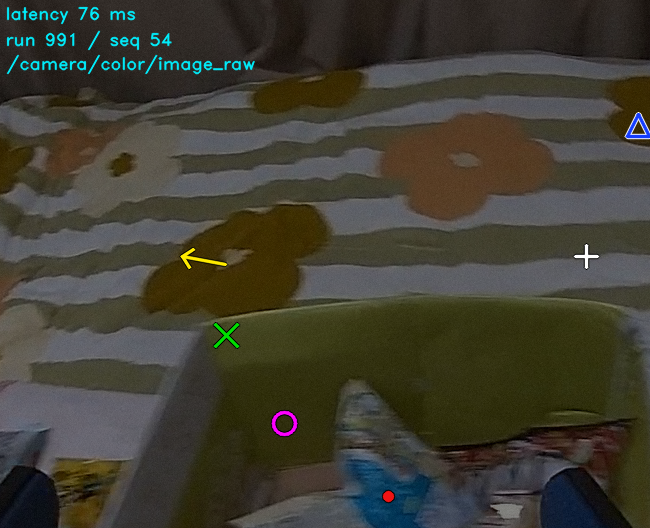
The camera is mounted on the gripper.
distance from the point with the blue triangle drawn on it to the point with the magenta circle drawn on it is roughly 33.5 inches
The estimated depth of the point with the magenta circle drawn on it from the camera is 14.3 inches.
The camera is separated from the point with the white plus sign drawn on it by 27.9 inches.
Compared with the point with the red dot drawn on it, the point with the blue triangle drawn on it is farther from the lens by 23.7 inches.
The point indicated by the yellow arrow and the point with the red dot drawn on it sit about 28.0 inches from each other.
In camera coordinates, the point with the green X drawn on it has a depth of 13.3 inches.
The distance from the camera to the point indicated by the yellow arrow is 36.4 inches.
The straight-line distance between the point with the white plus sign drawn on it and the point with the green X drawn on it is 21.7 inches.
